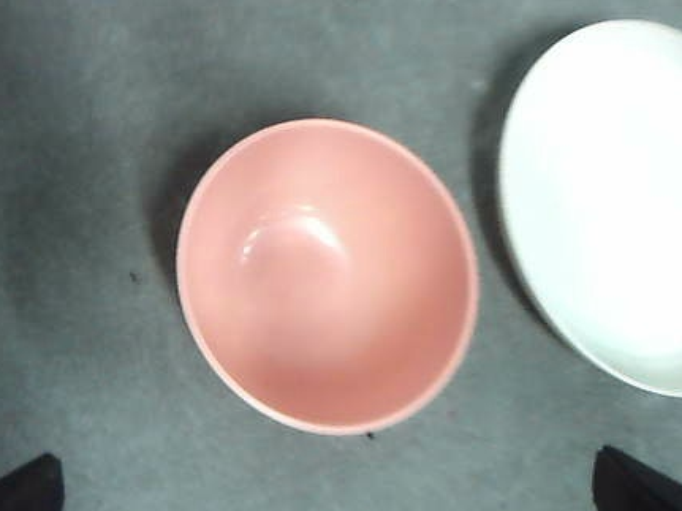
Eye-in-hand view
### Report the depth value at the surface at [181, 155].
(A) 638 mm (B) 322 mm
(B) 322 mm

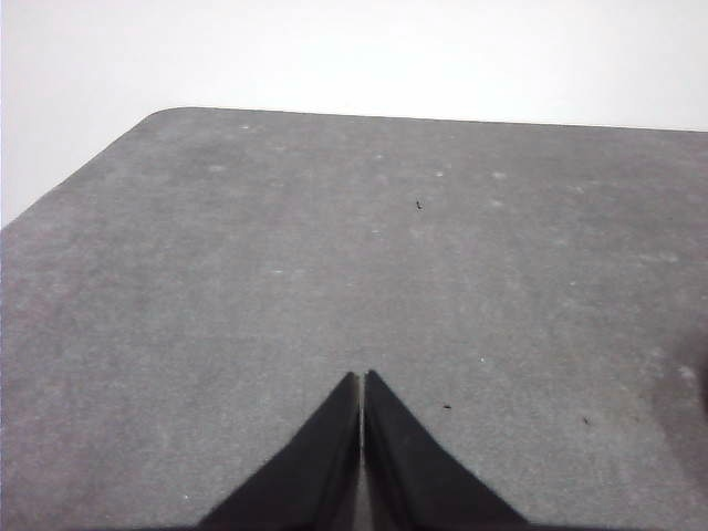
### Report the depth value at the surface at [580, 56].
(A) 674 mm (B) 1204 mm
(A) 674 mm

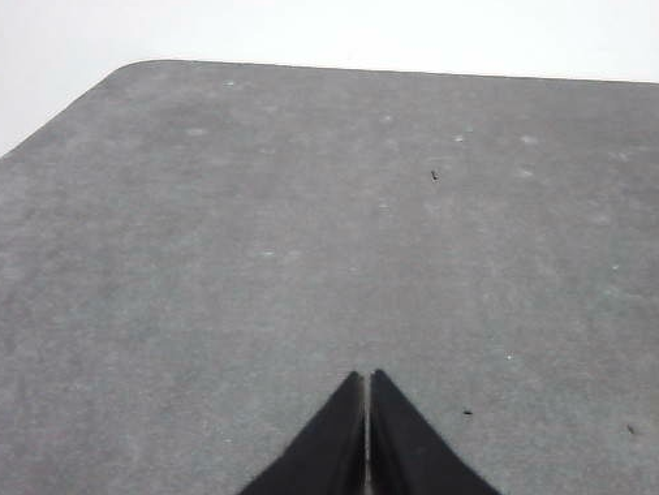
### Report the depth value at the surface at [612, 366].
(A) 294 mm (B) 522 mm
(A) 294 mm

